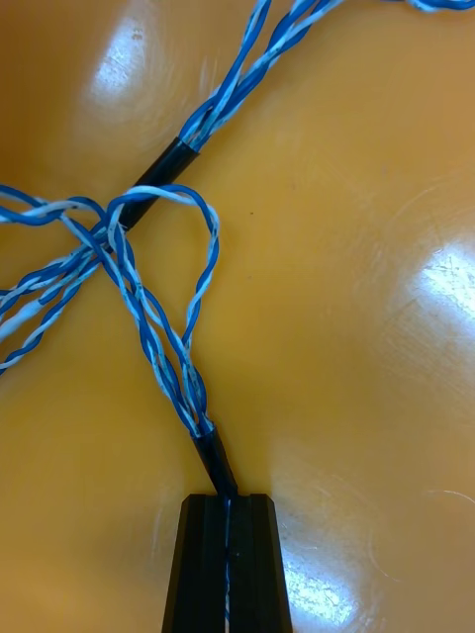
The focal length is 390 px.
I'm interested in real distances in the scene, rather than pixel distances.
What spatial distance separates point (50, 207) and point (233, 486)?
78 millimetres

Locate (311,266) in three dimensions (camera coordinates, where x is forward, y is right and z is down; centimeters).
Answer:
(8.4, 1.8, -1.1)

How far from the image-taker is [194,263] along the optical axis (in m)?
0.084

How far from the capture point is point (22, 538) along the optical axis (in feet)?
0.344

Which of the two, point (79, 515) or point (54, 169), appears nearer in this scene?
point (54, 169)

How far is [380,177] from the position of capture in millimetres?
79

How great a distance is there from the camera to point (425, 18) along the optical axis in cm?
7.2

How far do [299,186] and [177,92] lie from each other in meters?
0.030

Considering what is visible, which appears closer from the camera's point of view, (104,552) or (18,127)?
(18,127)

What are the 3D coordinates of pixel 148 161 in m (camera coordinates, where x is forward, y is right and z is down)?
(0.079, -0.016, -0.031)

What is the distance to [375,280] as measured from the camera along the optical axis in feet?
0.279

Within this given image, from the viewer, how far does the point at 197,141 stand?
0.073 metres

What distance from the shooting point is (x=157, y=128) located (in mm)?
77

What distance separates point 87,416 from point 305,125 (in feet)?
0.267

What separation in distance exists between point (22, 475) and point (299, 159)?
10.1cm

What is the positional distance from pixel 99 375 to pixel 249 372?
0.115ft

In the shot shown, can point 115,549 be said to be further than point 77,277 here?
Yes

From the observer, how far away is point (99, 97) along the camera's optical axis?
0.248 ft

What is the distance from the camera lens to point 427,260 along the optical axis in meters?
0.084

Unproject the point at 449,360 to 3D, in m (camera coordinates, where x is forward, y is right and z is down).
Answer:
(0.090, 0.051, 0.010)

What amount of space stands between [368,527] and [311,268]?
0.236 feet
